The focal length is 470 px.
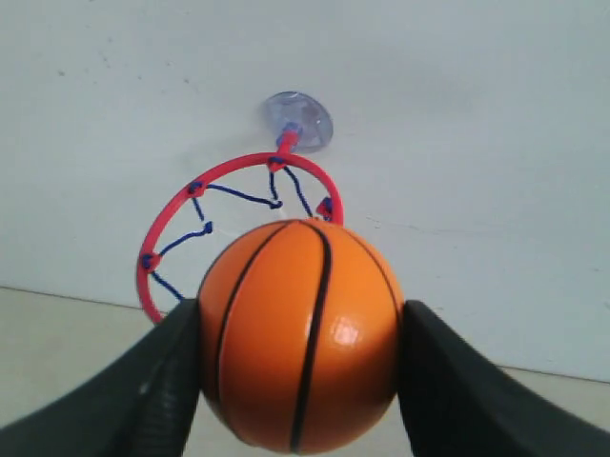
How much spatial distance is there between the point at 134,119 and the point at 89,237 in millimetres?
184

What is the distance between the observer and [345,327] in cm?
10.1

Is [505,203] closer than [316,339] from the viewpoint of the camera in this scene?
No

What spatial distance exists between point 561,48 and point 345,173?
12.2cm

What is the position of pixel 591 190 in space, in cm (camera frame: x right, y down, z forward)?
(13.5, -0.9, 22.3)

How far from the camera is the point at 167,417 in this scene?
82 mm

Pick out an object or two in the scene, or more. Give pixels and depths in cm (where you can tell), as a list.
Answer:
- hoop [224,224]
- orange ball [300,333]: 9.9 cm
- clear suction cup [297,120]

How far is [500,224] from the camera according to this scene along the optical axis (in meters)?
0.257

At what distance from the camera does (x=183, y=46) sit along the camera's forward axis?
0.791 ft

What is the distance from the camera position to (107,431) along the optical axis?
0.063 meters

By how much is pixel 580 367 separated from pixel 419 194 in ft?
0.625

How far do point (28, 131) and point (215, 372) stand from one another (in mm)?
312

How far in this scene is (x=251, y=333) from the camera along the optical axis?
3.96 inches

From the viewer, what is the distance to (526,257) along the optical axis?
10.58 inches

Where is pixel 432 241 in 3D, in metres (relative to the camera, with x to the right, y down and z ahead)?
(0.078, 0.019, 0.284)

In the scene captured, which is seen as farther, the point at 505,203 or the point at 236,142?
the point at 236,142

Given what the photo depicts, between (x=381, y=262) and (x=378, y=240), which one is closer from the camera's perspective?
(x=381, y=262)

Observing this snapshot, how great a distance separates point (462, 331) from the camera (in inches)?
13.60
